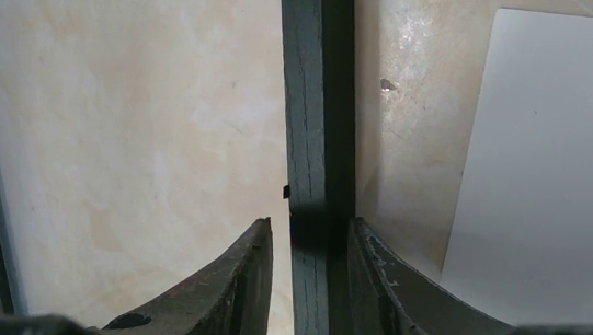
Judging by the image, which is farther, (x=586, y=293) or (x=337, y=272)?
(x=337, y=272)

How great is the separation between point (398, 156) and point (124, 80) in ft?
0.474

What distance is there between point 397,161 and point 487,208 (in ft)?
0.093

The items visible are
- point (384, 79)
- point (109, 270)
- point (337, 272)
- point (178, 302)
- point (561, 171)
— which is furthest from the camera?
point (109, 270)

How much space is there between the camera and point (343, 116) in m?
0.140

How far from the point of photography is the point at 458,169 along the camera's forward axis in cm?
12.4

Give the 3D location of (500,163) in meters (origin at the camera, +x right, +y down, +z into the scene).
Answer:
(0.051, -0.001, 0.116)

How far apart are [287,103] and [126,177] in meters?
0.125

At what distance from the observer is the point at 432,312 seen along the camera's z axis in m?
0.076

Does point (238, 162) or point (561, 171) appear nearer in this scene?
point (561, 171)

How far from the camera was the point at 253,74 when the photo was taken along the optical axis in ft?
0.547

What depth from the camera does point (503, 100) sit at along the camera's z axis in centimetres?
11.2

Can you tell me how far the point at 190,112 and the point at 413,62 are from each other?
0.102m

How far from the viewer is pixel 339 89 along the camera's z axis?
0.451 ft

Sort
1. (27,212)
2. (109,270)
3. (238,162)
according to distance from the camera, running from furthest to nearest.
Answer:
(27,212) > (109,270) > (238,162)

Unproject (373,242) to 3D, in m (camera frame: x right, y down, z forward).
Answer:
(0.020, 0.019, 0.119)

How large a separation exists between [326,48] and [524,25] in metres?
0.052

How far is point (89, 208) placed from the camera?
27.6 cm

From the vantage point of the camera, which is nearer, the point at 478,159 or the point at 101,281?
the point at 478,159

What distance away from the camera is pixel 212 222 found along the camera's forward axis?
0.202 m

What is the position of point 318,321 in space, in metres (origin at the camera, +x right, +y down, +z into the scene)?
(0.008, 0.052, 0.162)

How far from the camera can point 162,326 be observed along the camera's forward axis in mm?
70

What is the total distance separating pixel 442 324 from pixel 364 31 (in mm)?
89
